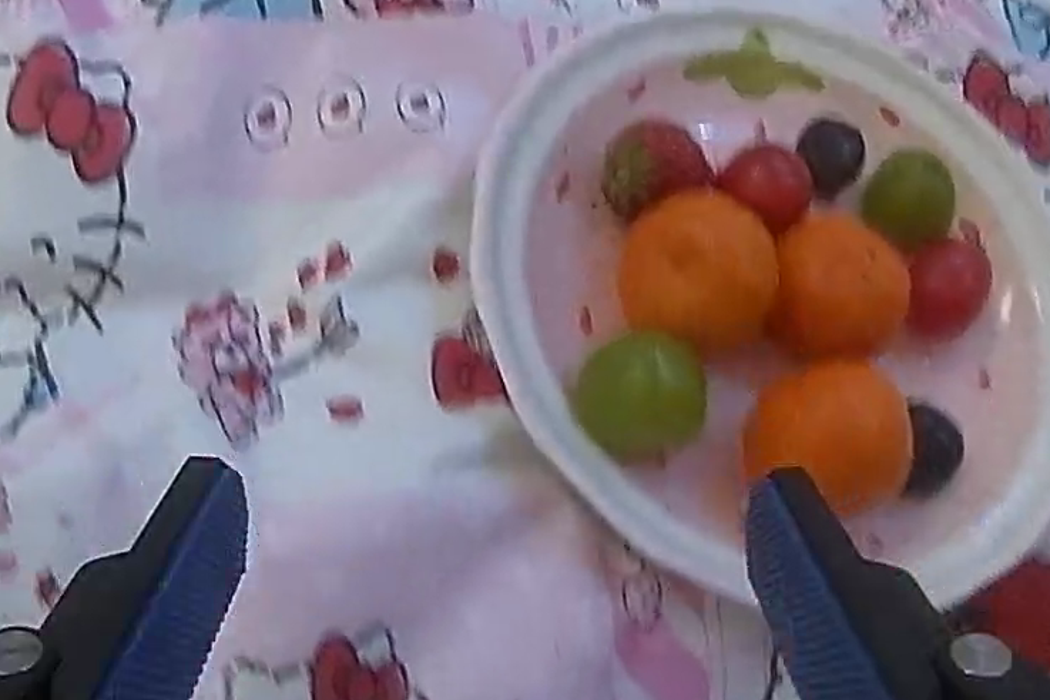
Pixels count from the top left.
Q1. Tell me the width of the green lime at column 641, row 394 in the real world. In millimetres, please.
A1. Around 33 millimeters, I'd say.

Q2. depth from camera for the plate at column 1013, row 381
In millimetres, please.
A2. 239 millimeters, roughly.

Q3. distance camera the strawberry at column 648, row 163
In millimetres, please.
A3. Close to 239 millimeters.

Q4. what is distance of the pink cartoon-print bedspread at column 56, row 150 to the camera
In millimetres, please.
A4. Roughly 221 millimeters from the viewpoint.

